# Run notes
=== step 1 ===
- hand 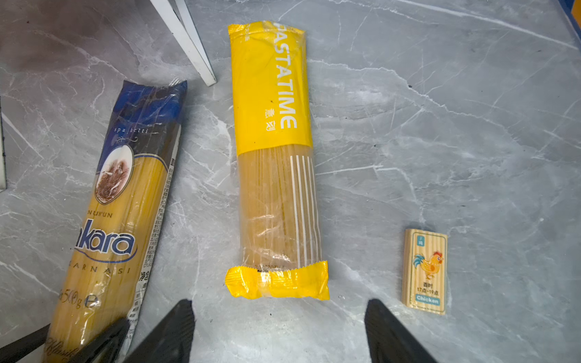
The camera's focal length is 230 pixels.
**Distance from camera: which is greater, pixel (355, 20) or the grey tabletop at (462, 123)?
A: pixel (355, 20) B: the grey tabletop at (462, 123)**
A

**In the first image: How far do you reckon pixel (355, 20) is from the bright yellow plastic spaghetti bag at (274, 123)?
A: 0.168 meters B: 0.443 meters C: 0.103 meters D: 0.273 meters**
A

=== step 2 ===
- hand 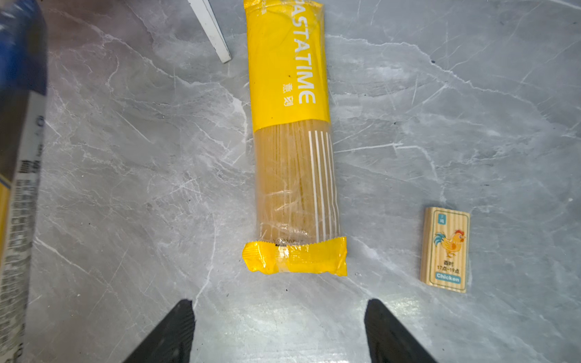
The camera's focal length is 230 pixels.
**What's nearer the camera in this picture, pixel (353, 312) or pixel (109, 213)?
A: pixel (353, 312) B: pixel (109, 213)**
A

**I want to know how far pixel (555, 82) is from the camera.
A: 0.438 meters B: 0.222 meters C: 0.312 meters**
B

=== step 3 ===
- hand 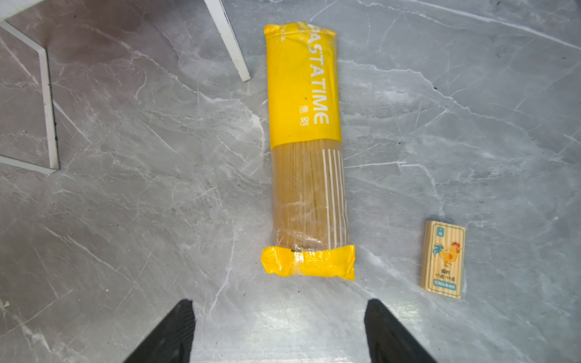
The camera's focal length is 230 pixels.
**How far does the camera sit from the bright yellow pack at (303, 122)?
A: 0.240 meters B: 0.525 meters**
A

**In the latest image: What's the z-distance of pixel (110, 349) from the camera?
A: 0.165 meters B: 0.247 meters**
B

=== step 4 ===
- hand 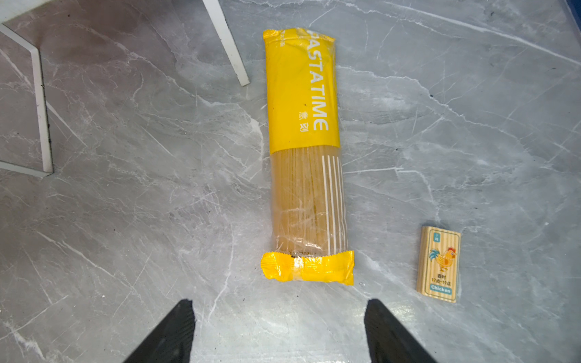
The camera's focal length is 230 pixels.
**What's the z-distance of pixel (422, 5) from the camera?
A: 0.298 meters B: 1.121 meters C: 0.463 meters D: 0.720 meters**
A

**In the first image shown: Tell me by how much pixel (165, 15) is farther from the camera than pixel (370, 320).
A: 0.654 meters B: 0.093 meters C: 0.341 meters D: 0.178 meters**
B

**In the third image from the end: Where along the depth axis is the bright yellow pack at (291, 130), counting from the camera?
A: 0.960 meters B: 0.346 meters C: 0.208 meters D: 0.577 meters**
C

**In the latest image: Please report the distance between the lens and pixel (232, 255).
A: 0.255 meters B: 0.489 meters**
A

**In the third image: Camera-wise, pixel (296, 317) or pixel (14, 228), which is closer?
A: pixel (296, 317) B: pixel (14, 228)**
A

